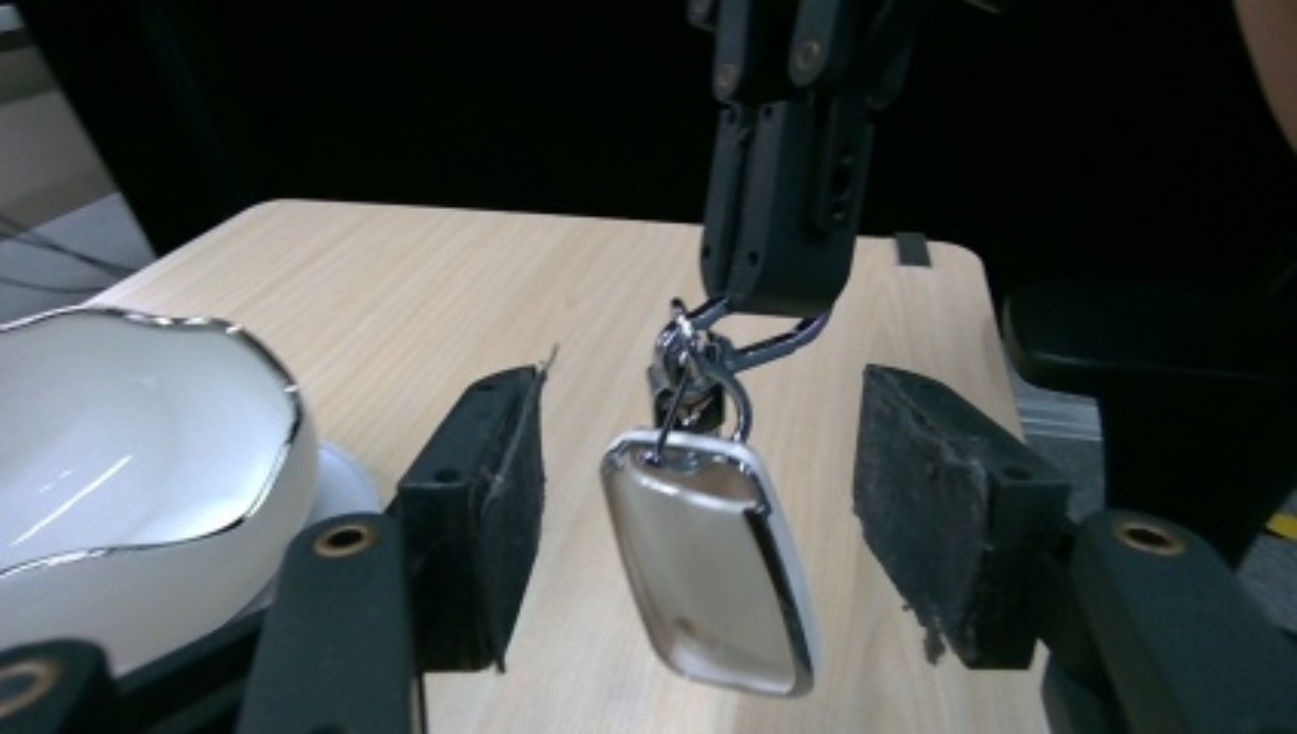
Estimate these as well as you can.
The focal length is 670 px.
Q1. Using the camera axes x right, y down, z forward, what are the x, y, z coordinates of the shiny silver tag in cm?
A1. (1.1, 3.4, 12.8)

